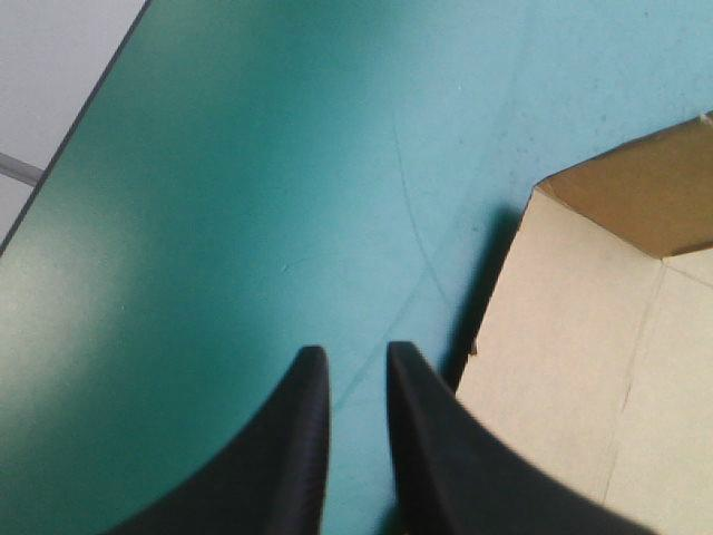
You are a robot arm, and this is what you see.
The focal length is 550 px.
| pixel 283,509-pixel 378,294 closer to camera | Pixel 283,509. |
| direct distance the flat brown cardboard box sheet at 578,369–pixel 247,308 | 18.5 centimetres. |
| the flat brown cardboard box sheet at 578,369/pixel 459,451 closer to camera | Pixel 459,451. |
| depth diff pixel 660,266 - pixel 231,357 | 6.1 centimetres. |
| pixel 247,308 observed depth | 27.5 centimetres. |
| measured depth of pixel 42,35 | 28.3 centimetres. |
